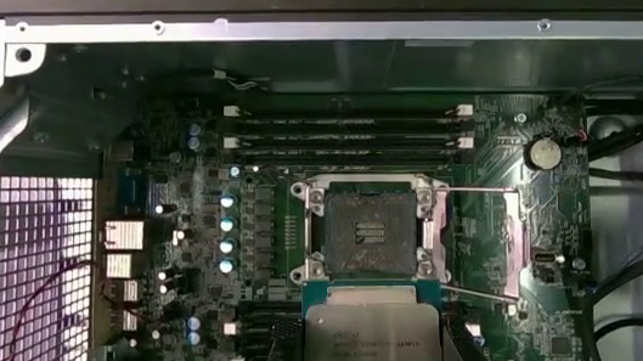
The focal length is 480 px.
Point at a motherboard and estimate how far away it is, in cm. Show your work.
Pixel: (218, 171)
Edge pixels: (106, 236), (591, 244)
Size in the image = √((591 - 106)² + (244 - 236)²) = 485 px
True size ≈ 30.2 cm
Depth = focal length × true size / size in the image = 480 × 30.2 / 485 = 29.9 cm
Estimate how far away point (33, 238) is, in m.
0.23
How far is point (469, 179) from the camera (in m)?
0.32
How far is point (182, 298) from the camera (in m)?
0.31
